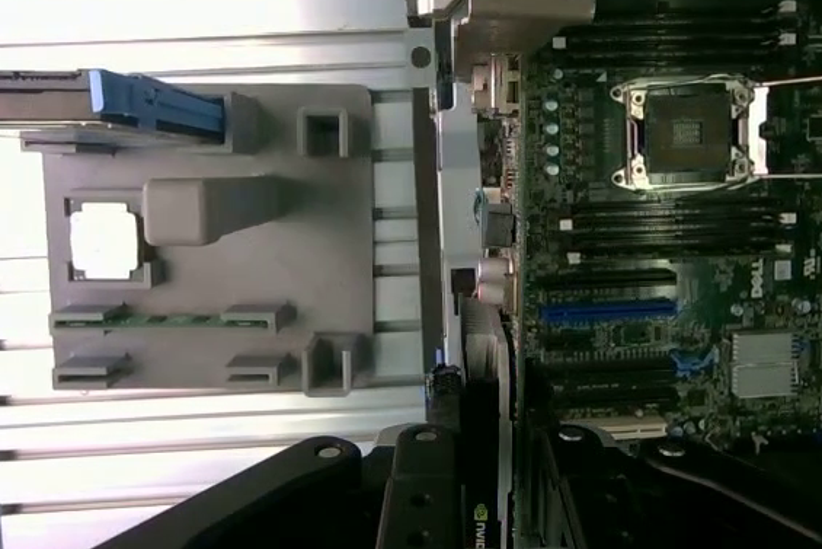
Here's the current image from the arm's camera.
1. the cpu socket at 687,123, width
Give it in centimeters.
7.9 cm
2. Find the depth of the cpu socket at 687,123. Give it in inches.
14.8 in
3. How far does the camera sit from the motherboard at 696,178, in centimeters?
38.1 cm
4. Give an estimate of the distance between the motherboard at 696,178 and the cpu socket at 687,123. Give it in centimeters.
3.7 cm
